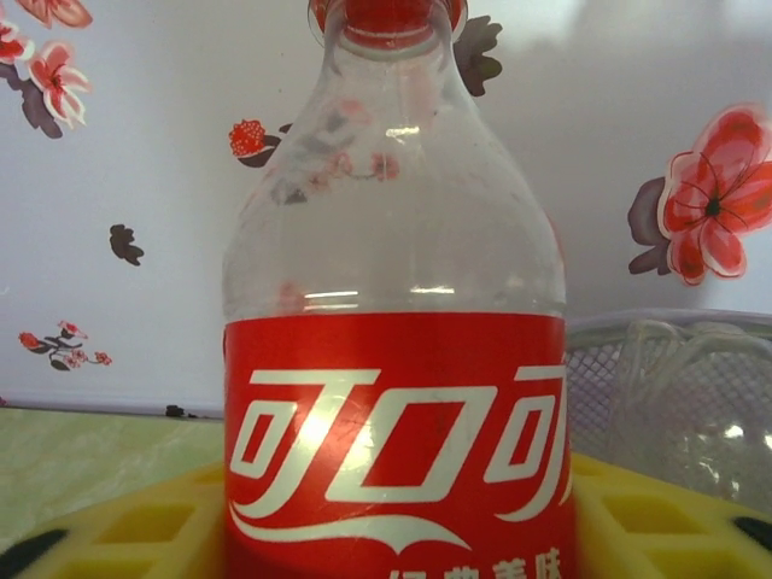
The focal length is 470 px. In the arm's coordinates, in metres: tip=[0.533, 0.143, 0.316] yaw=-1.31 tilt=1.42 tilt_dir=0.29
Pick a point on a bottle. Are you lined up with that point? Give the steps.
Bottle: pixel (395, 286)
Spot straight below the gripper: (398, 474)
Offset right in the picture: about 0.007 m
Offset up in the picture: about -0.001 m
Picture right, in the arm's axes = (cos(yaw), sin(yaw)) = (cos(-1.31), sin(-1.31)) = (0.258, -0.966)
Picture up, in the arm's axes = (-sin(yaw), cos(yaw)) = (0.966, 0.258)
Move = offset right * picture right + offset up * picture up = 0.007 * (0.258, -0.966) + (-0.001) * (0.966, 0.258) = (0.001, -0.007) m
Target = tip + move = (0.533, 0.143) + (0.001, -0.007) = (0.534, 0.136) m
Distance to move = sqrt(0.001^2 + (-0.007)^2) = 0.007 m
Lined up (within 0.02 m)? 0.007 < 0.02, so yes
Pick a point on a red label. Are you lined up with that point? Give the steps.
Red label: pixel (398, 440)
Spot straight below the gripper: (398, 474)
Offset right in the picture: about 0.005 m
Offset up in the picture: about -0.017 m (measured in the arm's xy plane; from this camera angle, the point appears above the landing spot)
Picture right, in the arm's axes = (cos(yaw), sin(yaw)) = (cos(-1.31), sin(-1.31)) = (0.258, -0.966)
Picture up, in the arm's axes = (-sin(yaw), cos(yaw)) = (0.966, 0.258)
Move = offset right * picture right + offset up * picture up = 0.005 * (0.258, -0.966) + (-0.017) * (0.966, 0.258) = (-0.015, -0.009) m
Target = tip + move = (0.533, 0.143) + (-0.015, -0.009) = (0.518, 0.134) m
Distance to move = sqrt((-0.015)^2 + (-0.009)^2) = 0.017 m
Lined up (within 0.02 m)? 0.017 < 0.02, so yes
